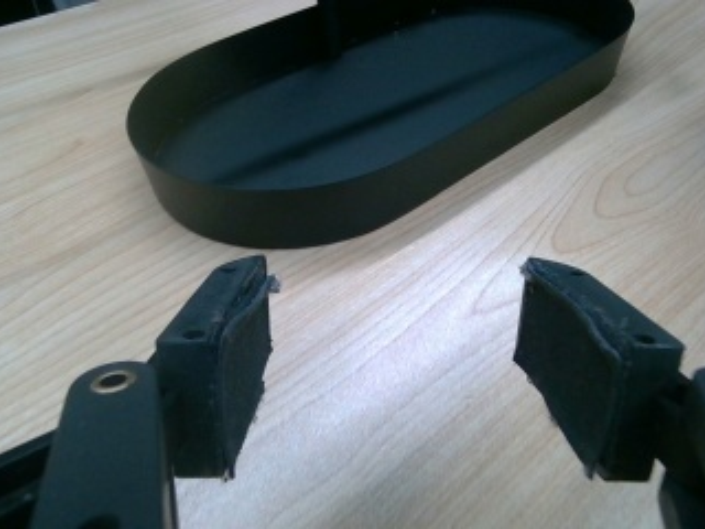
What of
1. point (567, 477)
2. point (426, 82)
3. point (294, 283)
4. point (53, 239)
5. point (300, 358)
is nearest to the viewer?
point (567, 477)

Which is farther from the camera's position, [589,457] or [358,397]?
[358,397]

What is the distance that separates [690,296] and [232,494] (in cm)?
16.6

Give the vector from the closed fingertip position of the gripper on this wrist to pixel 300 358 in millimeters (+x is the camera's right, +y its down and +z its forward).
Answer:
(-27, 24, 47)

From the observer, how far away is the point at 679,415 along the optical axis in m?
0.066

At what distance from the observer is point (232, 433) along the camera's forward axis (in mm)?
77

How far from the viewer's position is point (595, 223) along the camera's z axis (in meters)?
0.195

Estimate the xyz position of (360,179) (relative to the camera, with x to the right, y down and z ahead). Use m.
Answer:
(0.003, -0.032, 0.179)

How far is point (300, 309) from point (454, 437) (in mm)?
69

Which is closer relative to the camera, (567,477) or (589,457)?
(589,457)

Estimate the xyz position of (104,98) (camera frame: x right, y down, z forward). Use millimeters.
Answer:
(-156, -105, 299)

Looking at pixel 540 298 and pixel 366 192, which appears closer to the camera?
pixel 540 298

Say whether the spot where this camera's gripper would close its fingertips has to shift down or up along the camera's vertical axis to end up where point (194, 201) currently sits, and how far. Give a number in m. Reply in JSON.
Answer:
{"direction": "up", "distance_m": 0.032}

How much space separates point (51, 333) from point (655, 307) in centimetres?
21.6

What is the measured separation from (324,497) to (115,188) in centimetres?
17.9

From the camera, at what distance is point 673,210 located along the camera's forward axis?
19.8cm

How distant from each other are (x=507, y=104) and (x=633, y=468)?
0.172 meters

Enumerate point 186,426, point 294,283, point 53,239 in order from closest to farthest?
point 186,426, point 294,283, point 53,239

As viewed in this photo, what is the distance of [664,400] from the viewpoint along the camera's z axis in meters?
0.069

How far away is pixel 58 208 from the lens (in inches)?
8.84

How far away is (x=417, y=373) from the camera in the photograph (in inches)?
6.08

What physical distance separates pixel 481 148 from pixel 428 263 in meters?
0.066

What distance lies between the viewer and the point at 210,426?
72 millimetres

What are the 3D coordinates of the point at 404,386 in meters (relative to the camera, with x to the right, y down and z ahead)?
(0.016, 0.039, 0.151)

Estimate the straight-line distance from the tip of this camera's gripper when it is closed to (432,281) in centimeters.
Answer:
7.0

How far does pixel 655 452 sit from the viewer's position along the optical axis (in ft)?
0.232

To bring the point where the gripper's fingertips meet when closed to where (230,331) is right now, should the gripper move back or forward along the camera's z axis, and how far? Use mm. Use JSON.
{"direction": "back", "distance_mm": 39}
